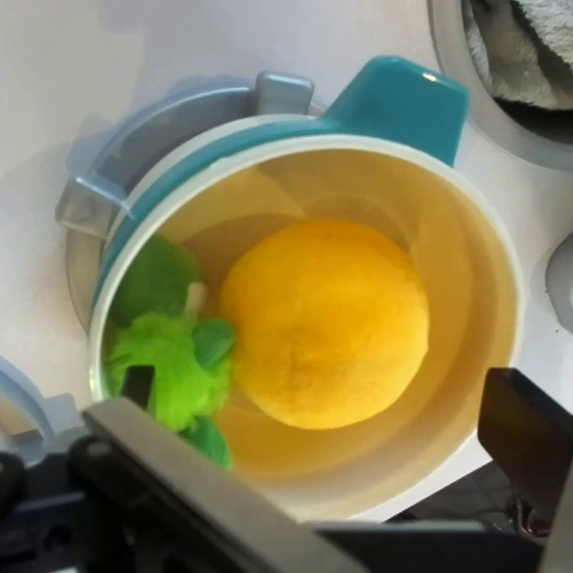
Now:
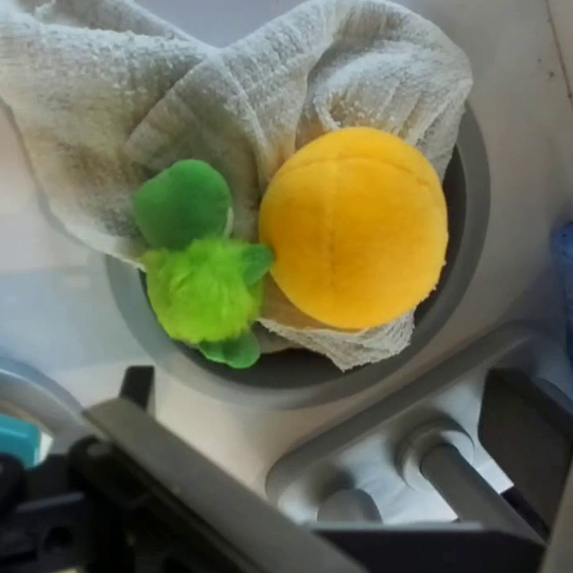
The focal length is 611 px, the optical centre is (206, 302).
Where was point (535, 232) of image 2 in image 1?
out of view
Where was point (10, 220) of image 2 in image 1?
out of view
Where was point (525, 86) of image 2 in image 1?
out of view
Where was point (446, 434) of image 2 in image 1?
out of view
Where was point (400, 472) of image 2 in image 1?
out of view
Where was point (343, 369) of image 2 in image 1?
out of view
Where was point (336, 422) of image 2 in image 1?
out of view
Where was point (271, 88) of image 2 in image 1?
out of view
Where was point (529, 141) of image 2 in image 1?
out of view
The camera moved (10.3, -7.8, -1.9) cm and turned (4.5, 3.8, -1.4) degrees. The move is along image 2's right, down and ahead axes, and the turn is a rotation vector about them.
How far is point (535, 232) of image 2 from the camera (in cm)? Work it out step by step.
Match in image 1: out of view, so can't triangulate
Depth ≈ 27.2 cm
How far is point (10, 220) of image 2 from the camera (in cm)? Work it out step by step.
Match in image 1: out of view, so can't triangulate
Depth ≈ 22.6 cm
